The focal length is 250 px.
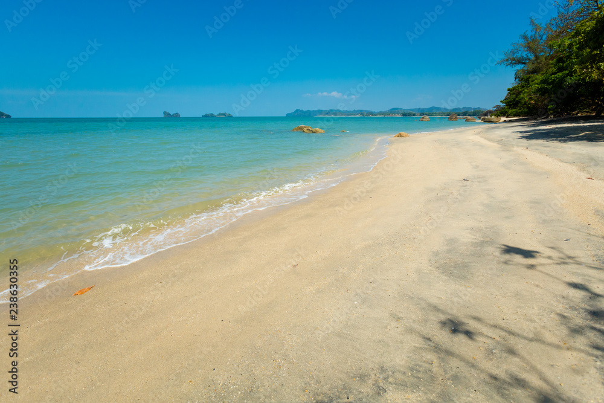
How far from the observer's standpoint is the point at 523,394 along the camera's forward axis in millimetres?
1977

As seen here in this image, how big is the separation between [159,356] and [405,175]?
32.3ft

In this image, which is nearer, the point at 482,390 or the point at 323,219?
the point at 482,390

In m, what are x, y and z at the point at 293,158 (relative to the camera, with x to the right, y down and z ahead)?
(-0.58, -2.83, 16.66)

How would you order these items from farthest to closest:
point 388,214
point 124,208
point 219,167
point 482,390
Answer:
point 219,167
point 124,208
point 388,214
point 482,390

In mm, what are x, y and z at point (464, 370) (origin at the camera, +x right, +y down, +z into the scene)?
(1443, 1500, 2234)

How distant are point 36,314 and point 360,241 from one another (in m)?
5.16

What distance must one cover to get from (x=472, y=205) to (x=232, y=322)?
19.5 ft

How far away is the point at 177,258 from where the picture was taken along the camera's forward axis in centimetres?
492

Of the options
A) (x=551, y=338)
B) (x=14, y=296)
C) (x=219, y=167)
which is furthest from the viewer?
(x=219, y=167)

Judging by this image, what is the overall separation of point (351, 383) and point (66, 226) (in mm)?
7645

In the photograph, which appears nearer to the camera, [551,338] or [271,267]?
[551,338]

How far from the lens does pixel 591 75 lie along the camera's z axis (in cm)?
1209

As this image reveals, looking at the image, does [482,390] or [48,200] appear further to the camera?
[48,200]

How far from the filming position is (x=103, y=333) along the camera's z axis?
313 centimetres

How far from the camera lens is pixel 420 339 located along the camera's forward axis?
2607 mm

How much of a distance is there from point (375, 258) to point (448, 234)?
166cm

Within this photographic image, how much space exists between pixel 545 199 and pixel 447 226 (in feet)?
8.99

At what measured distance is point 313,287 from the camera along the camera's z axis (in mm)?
3680

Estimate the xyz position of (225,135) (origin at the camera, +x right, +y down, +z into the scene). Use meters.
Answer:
(-11.20, -9.74, 36.94)

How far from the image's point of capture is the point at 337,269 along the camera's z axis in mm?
4082

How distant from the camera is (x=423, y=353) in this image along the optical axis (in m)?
2.45

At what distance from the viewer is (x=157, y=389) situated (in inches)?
93.8
